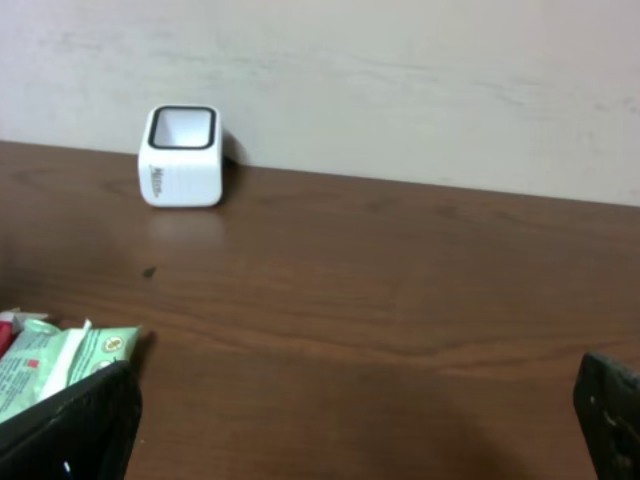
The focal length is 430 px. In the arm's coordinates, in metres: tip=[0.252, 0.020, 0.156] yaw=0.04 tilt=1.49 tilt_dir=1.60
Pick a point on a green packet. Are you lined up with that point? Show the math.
Green packet: pixel (52, 358)
Where the gripper would land if lowered vertically: below the picture
Error right in the picture ≈ -0.177 m
Error up in the picture ≈ 0.130 m
Picture right, in the arm's axes = (cos(yaw), sin(yaw)) = (cos(0.04), sin(0.04)) = (0.999, 0.040)
Picture up, in the arm's axes = (-sin(yaw), cos(yaw)) = (-0.040, 0.999)
Move = error right · picture right + error up · picture up = -0.177 · (0.999, 0.040) + 0.130 · (-0.040, 0.999) = (-0.182, 0.123) m
New position = tip + move = (0.252, 0.020) + (-0.182, 0.123) = (0.070, 0.143) m
Distance to move = √((-0.182)² + 0.123²) = 0.220 m
Lined up (within 0.02 m)? 0.220 ≥ 0.02, so no
